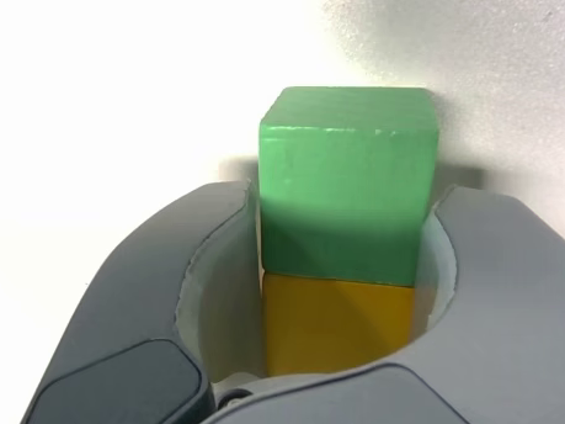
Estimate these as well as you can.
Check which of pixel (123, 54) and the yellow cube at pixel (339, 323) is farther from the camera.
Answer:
Pixel (123, 54)
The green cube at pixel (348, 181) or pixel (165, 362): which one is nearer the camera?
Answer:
Pixel (165, 362)
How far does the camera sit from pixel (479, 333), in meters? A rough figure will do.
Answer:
0.07 meters
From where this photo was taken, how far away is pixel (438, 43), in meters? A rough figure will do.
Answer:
0.13 meters
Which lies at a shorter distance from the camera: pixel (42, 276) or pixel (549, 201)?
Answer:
Pixel (549, 201)
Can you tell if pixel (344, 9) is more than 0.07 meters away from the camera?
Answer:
Yes
